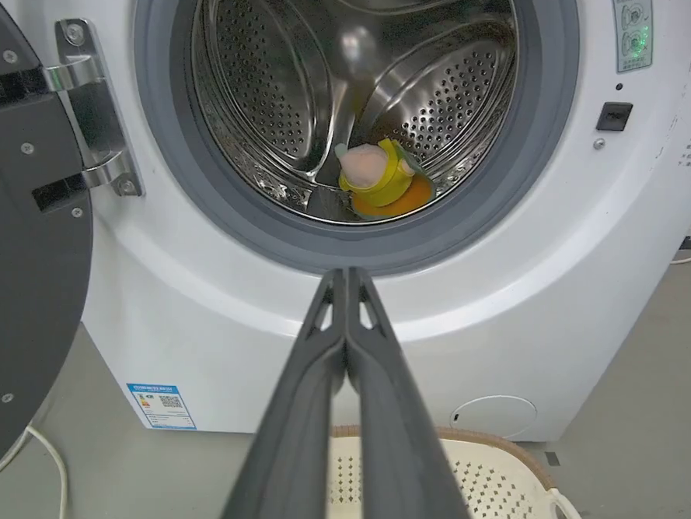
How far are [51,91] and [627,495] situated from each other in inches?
31.02

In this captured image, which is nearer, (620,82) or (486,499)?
(620,82)

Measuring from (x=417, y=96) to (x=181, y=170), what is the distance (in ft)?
1.473

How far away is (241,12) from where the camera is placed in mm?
565

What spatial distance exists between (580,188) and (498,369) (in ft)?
0.742

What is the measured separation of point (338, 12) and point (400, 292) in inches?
17.65

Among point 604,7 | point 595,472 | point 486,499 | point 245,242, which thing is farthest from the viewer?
point 595,472

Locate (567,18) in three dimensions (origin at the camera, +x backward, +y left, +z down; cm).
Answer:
(-25.1, -15.3, -16.7)

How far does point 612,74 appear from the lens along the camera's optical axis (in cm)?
27.1

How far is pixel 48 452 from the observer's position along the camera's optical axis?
0.567 metres

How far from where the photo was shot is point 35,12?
0.858 ft

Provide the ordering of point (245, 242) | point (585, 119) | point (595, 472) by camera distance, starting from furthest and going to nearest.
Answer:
point (595, 472), point (245, 242), point (585, 119)

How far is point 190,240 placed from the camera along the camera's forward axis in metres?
0.382

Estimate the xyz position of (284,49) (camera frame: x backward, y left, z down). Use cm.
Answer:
(-60.1, 10.0, -33.6)

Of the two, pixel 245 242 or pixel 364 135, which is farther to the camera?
pixel 364 135

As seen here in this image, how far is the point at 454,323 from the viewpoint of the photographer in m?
0.407

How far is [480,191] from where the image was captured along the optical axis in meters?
0.350

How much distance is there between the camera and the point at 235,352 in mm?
449

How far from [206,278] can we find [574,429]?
59.4 cm

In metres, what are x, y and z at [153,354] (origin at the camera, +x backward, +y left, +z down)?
(-0.459, 0.233, 0.115)

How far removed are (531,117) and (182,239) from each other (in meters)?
0.337

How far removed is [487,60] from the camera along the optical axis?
594 mm

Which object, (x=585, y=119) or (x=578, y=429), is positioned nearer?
(x=585, y=119)
